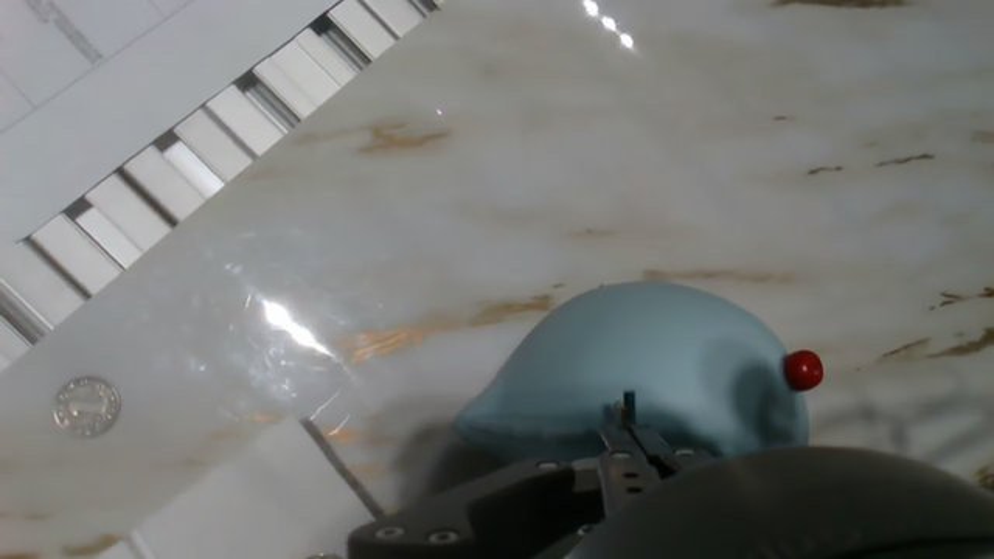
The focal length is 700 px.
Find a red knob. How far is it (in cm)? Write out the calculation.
Pixel: (802, 364)
Endpoints: (803, 351), (803, 390)
Size in the image = 390 - 351 = 39 px
Actual size ≈ 1.3 cm
Distance = focal length · actual size / size in the image = 700 · 1.3 / 39 = 23.3 cm
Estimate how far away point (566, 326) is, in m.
0.278
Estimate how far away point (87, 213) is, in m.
0.303
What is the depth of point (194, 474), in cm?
29.7
